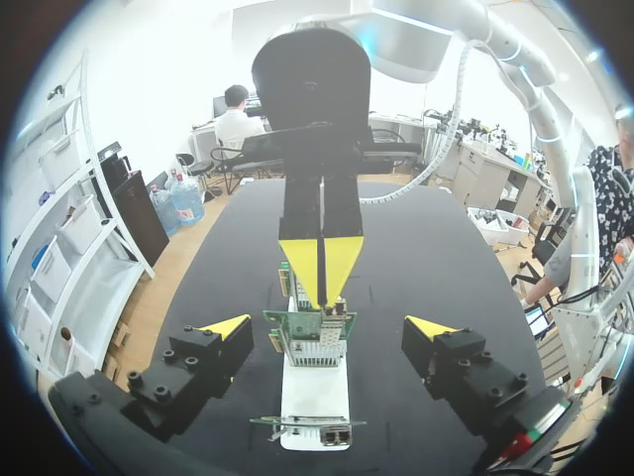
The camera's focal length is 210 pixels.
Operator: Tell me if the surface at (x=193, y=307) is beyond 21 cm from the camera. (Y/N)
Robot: Y
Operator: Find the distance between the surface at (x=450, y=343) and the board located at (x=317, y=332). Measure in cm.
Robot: 11.7 cm
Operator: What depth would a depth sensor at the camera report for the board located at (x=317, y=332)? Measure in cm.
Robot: 16.1 cm
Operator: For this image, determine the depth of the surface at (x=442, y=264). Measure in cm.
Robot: 37.4 cm
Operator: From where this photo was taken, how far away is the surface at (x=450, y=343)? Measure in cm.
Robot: 6.6 cm
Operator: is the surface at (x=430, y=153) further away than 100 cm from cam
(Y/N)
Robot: Y
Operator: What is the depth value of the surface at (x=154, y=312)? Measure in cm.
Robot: 96.9 cm
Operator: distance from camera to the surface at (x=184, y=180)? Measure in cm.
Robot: 149.1 cm
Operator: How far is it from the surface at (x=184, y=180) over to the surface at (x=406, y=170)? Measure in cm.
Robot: 265.0 cm
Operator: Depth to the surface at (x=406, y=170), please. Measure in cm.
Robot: 259.7 cm
